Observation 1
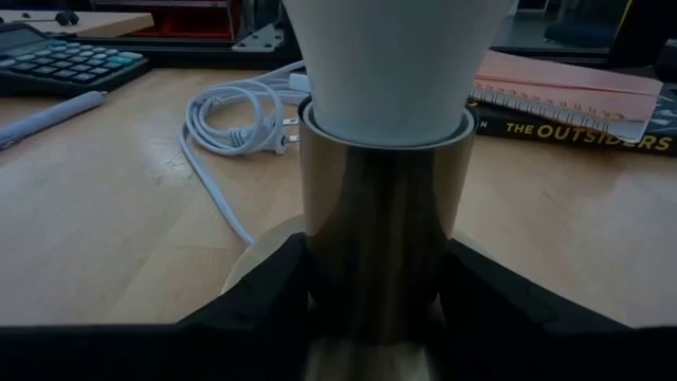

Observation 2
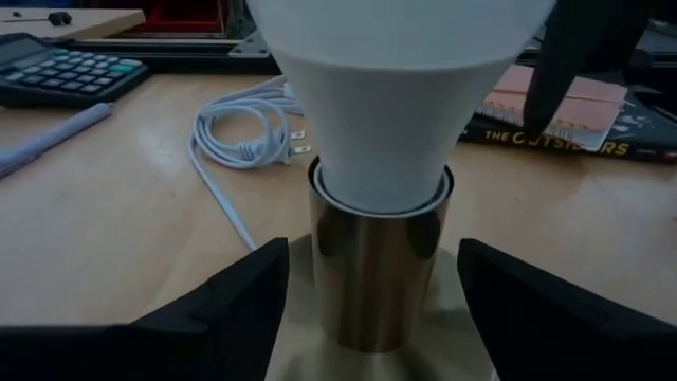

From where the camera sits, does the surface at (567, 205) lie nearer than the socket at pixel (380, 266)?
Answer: No.
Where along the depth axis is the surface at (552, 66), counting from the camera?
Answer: 10.6 centimetres.
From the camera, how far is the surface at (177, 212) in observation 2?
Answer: 20.3 centimetres.
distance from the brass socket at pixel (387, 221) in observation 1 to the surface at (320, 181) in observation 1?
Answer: 1.6 centimetres.
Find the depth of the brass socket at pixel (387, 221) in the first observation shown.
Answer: 6.9 centimetres.
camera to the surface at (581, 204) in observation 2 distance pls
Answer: 21.1 centimetres.
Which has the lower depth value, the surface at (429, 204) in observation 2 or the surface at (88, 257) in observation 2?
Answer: The surface at (429, 204) in observation 2.
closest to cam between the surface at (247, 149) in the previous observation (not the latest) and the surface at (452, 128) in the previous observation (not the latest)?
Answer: The surface at (452, 128) in the previous observation (not the latest).
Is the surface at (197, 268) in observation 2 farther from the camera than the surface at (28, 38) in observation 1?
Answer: No.
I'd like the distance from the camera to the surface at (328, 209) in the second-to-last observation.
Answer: 7.3 centimetres.
